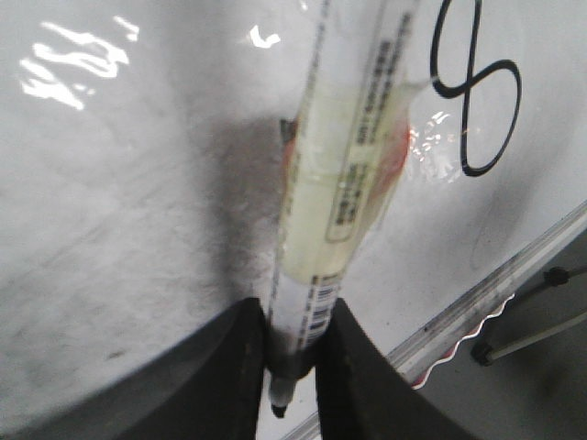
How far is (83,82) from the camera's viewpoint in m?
0.080

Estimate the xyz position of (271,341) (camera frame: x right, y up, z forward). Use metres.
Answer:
(-0.005, -0.033, 0.106)

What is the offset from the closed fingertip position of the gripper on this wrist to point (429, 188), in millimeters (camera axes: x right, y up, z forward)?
(51, 38, 52)

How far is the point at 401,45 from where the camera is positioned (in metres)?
0.069

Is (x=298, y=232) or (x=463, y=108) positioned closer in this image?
(x=298, y=232)

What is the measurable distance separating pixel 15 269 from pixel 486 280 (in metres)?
0.211

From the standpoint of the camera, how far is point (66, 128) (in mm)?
80

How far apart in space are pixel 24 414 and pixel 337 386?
62mm

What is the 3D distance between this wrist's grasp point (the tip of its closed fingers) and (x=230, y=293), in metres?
0.019

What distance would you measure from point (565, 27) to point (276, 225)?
0.555 feet

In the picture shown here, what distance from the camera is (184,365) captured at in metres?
0.114

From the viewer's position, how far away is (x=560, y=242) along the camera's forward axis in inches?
11.10

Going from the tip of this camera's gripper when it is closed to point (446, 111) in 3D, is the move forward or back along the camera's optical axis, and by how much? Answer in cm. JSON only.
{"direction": "forward", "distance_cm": 4.4}

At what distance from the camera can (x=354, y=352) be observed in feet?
0.283

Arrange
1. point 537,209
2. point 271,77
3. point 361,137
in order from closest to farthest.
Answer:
point 361,137, point 271,77, point 537,209

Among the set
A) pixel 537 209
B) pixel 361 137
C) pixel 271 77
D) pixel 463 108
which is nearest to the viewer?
pixel 361 137

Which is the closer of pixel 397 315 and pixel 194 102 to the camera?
pixel 194 102

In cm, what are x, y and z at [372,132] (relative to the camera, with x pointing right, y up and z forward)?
(1.3, 1.2, 7.6)

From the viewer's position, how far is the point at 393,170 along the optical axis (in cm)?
14.5

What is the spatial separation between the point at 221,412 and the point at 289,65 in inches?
3.01

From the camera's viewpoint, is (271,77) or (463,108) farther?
(463,108)

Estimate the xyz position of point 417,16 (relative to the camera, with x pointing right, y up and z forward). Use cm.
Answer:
(3.7, 5.5, 13.5)

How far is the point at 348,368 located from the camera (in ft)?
0.265

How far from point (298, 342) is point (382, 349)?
3.42 inches

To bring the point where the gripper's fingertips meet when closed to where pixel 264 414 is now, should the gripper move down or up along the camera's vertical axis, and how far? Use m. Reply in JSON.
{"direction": "down", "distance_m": 0.033}

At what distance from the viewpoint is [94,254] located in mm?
90

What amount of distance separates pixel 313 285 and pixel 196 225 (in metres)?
0.030
